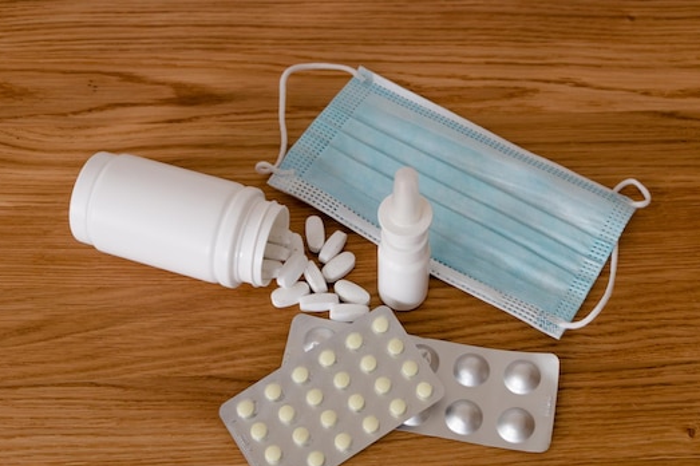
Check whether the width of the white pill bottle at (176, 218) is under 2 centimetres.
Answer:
nope
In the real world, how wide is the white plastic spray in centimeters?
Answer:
2.4 centimetres
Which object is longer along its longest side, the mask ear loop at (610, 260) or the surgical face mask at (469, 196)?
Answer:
the surgical face mask
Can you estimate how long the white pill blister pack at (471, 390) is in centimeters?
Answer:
13.3 centimetres
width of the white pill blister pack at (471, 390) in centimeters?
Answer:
4.6 centimetres
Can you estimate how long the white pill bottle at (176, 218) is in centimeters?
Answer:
10.7 centimetres
